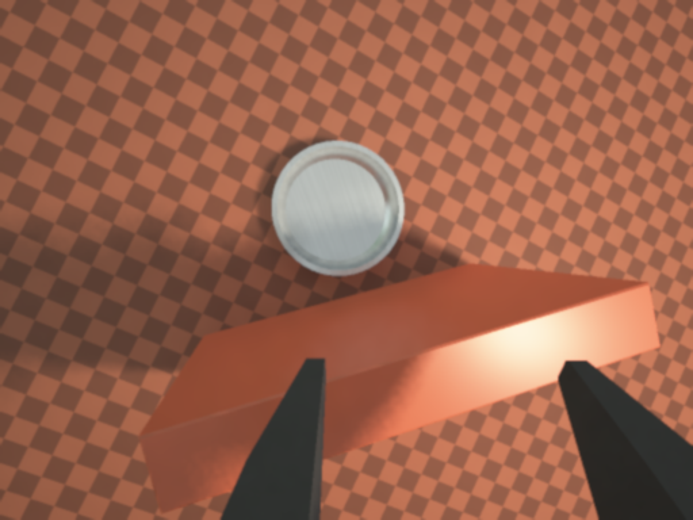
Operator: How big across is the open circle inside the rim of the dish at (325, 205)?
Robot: 7.5 cm.
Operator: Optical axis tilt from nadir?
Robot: 11 degrees.
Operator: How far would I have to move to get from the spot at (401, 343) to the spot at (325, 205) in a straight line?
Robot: 13.6 cm.
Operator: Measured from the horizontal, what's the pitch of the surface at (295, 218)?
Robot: 0 degrees.
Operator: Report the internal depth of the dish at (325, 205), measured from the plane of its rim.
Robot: 1.1 cm.
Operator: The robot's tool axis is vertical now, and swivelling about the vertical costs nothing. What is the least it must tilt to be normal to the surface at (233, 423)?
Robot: 0 degrees.
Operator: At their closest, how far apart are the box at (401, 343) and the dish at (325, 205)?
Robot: 1.5 cm.
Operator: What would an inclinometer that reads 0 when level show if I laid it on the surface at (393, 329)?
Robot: 90 degrees.
